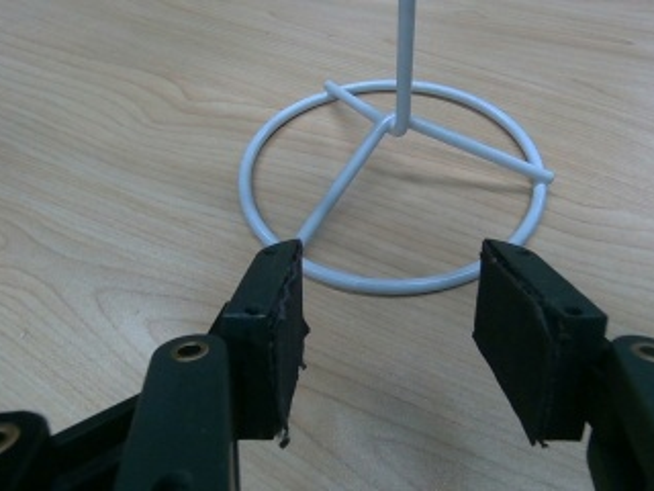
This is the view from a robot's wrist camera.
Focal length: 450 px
Q: Is the point at (x=422, y=43) or is the point at (x=462, y=293) the farther one from the camera? Format: JSON
A: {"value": "point at (x=422, y=43)"}
Q: What distance separates the rack at (x=403, y=82) from the camera (meters)? Format: JSON
A: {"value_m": 0.155}
Q: quick check: the point at (x=432, y=461) or the point at (x=571, y=410) closer to cam? Format: JSON
A: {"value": "point at (x=571, y=410)"}
Q: Give me the difference in range between the point at (x=272, y=205) and the point at (x=268, y=318), the first being farther. I need it in meters. Format: JSON
A: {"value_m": 0.121}
